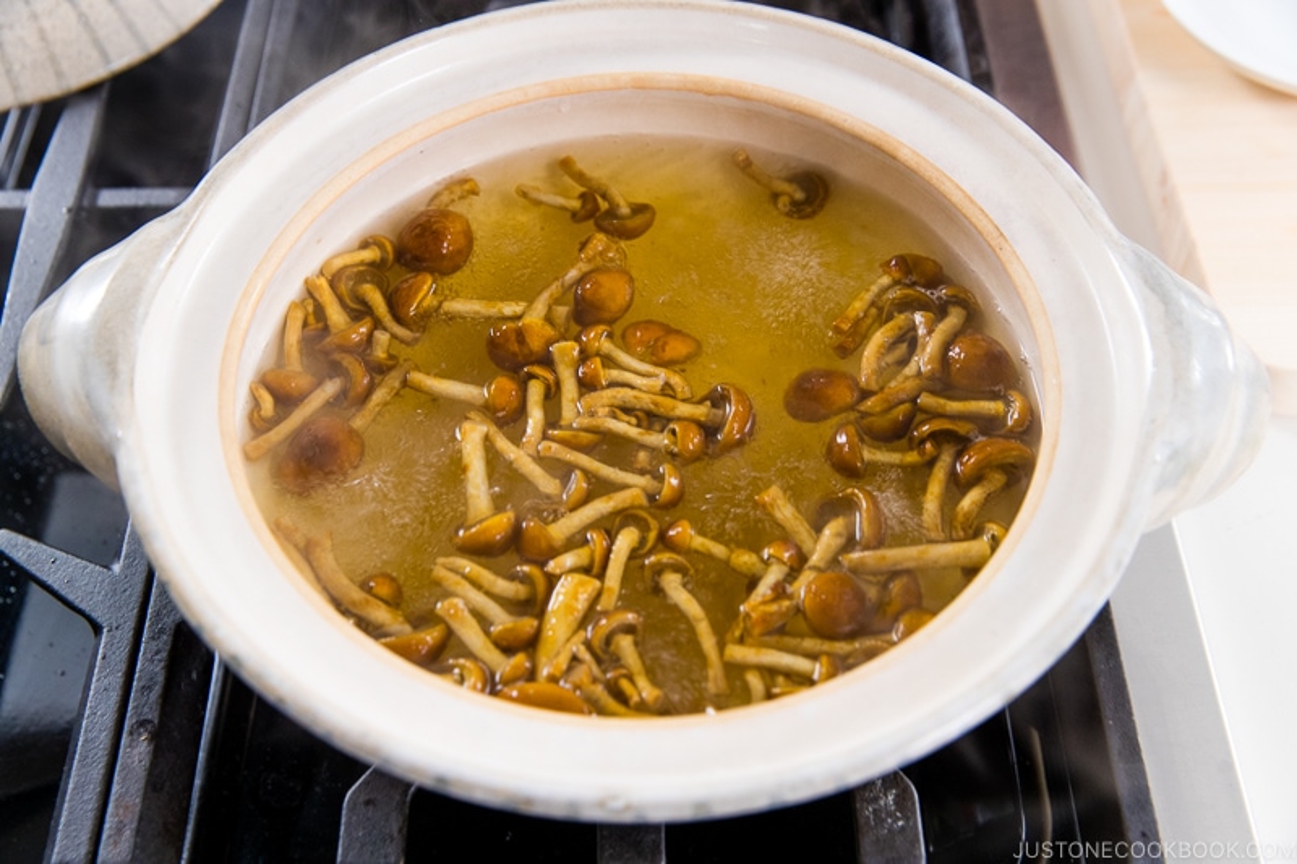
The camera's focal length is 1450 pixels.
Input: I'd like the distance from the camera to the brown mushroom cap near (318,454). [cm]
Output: approximately 43.1 cm
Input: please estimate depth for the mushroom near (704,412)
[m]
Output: approximately 0.444 m
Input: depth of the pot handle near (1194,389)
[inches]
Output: approximately 15.2 in
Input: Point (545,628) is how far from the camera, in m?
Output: approximately 0.404 m
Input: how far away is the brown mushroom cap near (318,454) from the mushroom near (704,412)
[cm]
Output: approximately 11.7 cm
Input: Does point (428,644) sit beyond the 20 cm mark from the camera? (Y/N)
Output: Y
